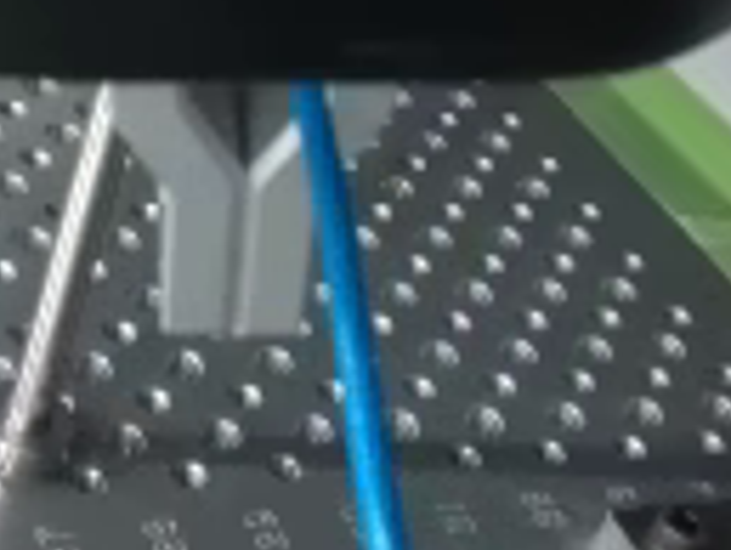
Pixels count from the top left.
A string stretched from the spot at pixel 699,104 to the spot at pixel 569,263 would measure 4.4 inches.
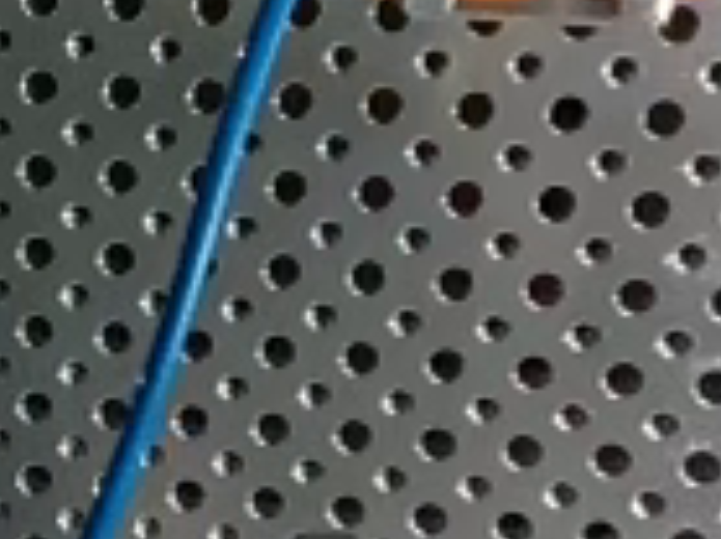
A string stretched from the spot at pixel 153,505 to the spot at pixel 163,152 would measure 3.5 inches.
